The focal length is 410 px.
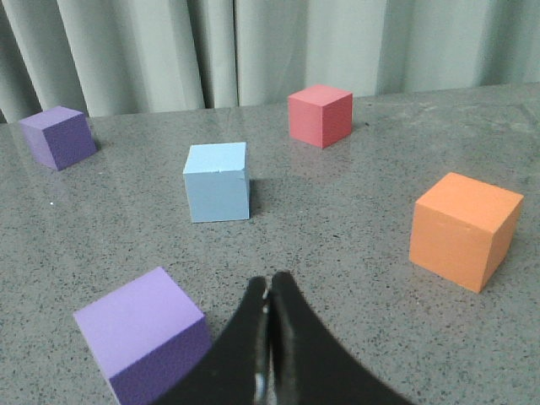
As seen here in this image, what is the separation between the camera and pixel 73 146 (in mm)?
556

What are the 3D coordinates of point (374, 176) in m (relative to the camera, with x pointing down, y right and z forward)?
(-0.018, 0.123, 0.481)

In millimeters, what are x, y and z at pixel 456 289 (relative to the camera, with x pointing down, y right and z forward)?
(77, 149, 332)

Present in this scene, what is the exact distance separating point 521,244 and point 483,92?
383mm

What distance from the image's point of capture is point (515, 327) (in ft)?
0.981

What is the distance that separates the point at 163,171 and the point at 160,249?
15.4 cm

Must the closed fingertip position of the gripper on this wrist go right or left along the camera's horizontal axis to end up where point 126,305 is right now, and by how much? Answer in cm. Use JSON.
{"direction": "left", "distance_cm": 9.2}

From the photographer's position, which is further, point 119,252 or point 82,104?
point 82,104

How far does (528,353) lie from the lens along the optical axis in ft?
0.921

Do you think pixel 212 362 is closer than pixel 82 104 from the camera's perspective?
Yes

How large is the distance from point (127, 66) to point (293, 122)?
0.317 m

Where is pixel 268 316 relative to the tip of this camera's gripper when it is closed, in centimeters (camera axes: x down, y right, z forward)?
(-0.5, -0.3, -2.6)

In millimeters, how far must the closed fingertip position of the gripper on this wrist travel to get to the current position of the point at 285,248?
273

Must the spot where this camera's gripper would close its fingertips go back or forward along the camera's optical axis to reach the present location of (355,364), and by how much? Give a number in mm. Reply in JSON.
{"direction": "back", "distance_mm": 45}

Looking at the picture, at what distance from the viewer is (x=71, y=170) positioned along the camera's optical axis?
0.549 meters

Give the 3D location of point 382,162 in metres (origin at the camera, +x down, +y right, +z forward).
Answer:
(-0.037, 0.140, 0.507)

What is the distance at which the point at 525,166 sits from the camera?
47.5cm

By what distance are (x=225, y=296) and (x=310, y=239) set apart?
0.101 meters

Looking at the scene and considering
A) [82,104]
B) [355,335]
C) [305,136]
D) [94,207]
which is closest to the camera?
[355,335]

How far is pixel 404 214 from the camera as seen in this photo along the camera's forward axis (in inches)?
16.45

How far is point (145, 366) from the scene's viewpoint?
236 millimetres

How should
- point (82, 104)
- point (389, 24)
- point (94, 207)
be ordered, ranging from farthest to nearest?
point (82, 104), point (389, 24), point (94, 207)

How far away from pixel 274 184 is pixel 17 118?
1.666 ft

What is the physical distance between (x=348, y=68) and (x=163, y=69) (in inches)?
11.94

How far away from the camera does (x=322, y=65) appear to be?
2.305 ft

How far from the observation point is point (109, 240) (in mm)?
418
